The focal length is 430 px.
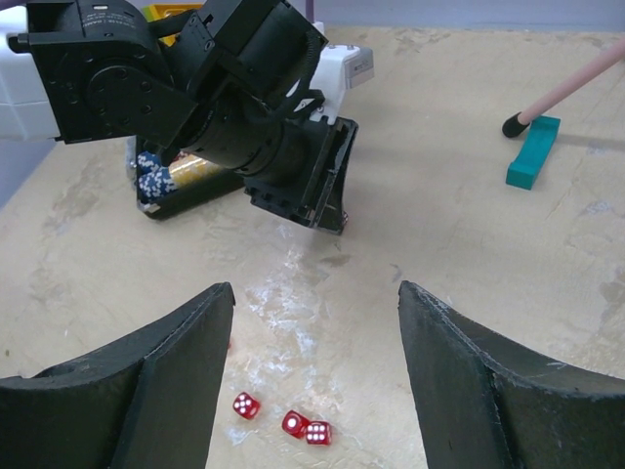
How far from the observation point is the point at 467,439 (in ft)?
0.273

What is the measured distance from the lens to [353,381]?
14.52 inches

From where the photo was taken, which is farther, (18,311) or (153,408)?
(18,311)

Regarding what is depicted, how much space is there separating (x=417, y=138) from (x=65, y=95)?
369 millimetres

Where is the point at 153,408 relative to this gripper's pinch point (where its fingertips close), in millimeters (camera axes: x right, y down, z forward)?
(-28, 4, -71)

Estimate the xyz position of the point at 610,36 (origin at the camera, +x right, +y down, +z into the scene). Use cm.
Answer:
(34.5, -22.9, 48.4)

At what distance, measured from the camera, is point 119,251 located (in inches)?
21.20

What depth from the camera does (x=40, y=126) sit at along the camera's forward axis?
0.232m

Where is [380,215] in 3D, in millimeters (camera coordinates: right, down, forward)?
(72, -20, 450)

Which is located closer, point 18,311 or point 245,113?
point 245,113

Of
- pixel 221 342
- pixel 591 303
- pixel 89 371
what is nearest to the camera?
pixel 89 371

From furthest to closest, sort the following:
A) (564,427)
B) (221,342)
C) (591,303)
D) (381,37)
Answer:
(381,37) → (591,303) → (221,342) → (564,427)

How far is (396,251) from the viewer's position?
42.2 centimetres

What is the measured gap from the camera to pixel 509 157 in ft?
1.443

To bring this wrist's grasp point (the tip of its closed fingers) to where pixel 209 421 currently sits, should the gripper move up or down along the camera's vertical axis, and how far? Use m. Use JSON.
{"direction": "down", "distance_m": 0.024}

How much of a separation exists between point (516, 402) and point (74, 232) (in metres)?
0.634

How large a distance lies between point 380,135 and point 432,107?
2.77 inches

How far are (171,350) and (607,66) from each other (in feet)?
1.300

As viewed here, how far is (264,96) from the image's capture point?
281 mm

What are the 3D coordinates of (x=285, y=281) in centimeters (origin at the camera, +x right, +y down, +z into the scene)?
(-2.8, 4.9, 44.2)

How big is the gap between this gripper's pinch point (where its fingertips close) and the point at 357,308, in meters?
0.262

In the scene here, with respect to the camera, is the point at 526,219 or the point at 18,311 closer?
the point at 526,219

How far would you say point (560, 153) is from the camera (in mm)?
424

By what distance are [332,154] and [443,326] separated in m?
0.281

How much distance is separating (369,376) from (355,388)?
0.61 inches

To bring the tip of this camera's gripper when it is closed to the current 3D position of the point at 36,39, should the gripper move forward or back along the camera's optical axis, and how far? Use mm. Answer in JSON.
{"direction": "forward", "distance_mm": 58}

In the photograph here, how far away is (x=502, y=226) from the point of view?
1.321 feet
